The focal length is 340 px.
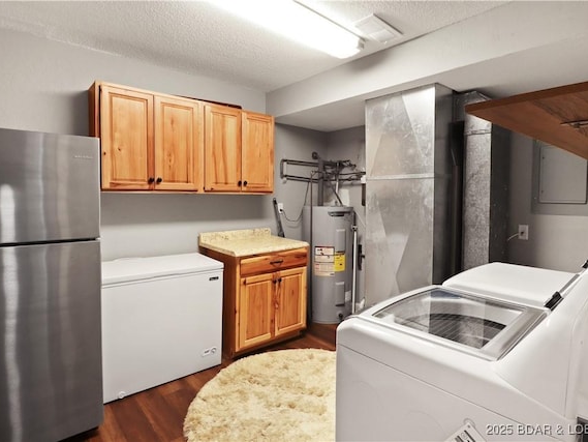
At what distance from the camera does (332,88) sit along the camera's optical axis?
2980 millimetres

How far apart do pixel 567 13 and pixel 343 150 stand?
8.32ft

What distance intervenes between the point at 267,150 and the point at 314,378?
6.91 feet

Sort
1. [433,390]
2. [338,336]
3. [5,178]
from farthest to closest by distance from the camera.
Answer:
1. [5,178]
2. [338,336]
3. [433,390]

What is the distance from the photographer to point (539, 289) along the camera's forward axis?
120 centimetres

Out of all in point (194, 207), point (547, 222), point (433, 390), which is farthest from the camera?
point (194, 207)

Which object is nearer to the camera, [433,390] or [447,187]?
[433,390]

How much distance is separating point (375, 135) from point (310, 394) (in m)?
2.12

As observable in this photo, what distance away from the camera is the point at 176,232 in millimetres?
3187

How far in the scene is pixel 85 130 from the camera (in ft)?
8.85

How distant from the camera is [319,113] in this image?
3369mm

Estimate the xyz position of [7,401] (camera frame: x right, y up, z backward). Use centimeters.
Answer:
(-146, -92, -177)

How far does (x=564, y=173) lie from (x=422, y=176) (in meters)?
1.10

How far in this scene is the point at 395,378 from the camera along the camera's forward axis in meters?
0.91

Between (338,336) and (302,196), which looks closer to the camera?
(338,336)

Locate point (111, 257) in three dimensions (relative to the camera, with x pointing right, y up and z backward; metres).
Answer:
(-1.51, -0.30, -2.83)

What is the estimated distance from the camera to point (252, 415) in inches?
84.1

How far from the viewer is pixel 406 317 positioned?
3.58ft

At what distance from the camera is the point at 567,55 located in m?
1.91

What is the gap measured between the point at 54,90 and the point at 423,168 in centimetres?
283

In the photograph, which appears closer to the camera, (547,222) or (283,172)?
(547,222)

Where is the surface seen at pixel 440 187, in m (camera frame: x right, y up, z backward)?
(1.14, 0.26, -2.59)

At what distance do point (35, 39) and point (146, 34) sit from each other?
81 cm
